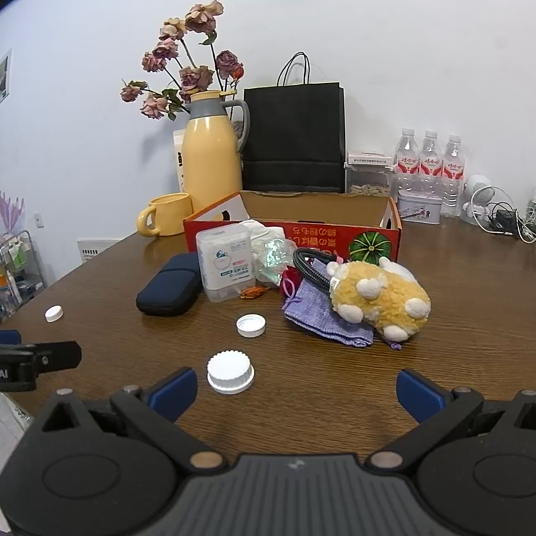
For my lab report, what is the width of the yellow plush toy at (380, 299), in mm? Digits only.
111

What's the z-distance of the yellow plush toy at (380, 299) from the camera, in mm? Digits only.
272

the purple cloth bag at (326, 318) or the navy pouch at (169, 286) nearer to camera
purple cloth bag

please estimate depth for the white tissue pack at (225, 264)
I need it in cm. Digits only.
35.5

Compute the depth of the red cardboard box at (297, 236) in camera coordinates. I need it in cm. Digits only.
42.3

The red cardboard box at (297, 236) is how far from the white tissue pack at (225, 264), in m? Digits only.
0.118

